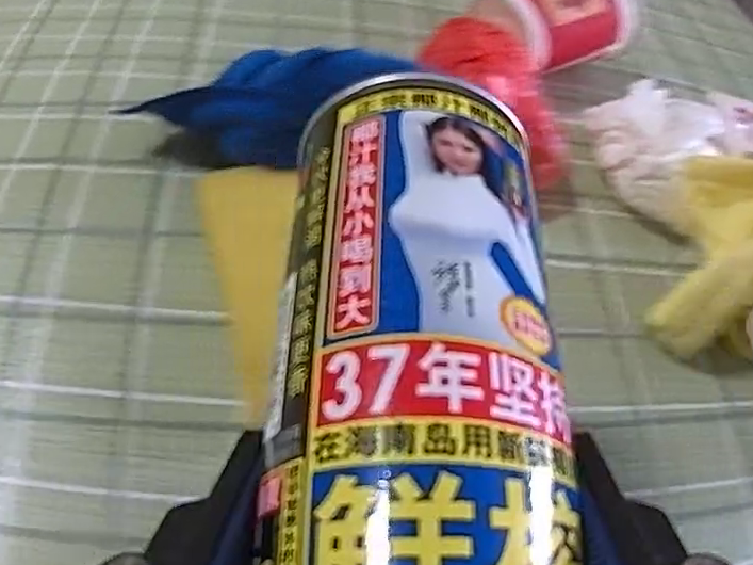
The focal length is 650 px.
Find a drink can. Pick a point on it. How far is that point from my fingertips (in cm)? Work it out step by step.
Where the fingertips would meet: pixel (411, 452), depth ≈ 13.1 cm
Drink can: pixel (420, 407), depth ≈ 8.5 cm
Ahead = object depth - fingertip depth = 8.5 - 13.1 = -4.6 cm
Right of the fingertips ≈ 0.1 cm
Down from the fingertips ≈ -1.8 cm
Total distance = sqrt(ahead^2 + right^2 + down^2) = sqrt((-4.6)^2 + 0.1^2 + (-1.8)^2) = 4.9 cm
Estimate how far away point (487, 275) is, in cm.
10.1
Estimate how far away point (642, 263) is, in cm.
27.8
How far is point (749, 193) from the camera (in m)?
0.24
